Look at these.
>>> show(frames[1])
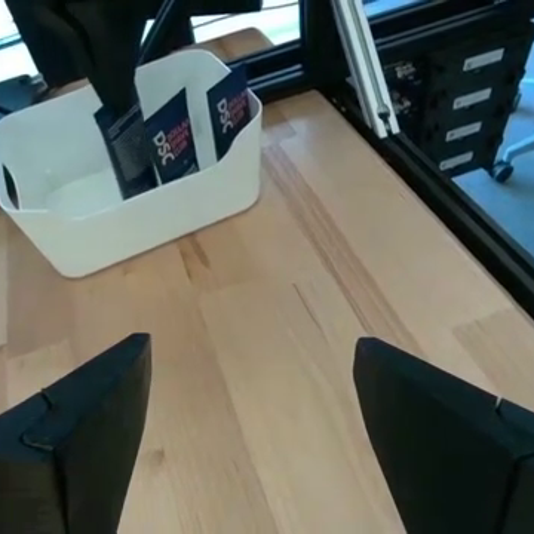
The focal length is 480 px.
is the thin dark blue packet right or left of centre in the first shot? Left
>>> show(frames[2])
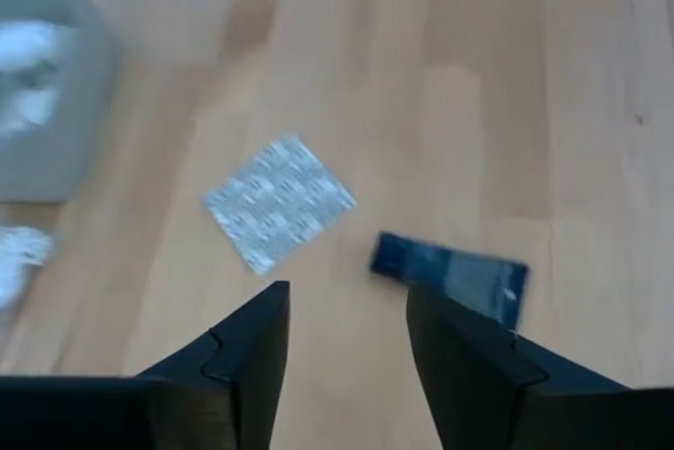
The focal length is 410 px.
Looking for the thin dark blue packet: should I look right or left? Right
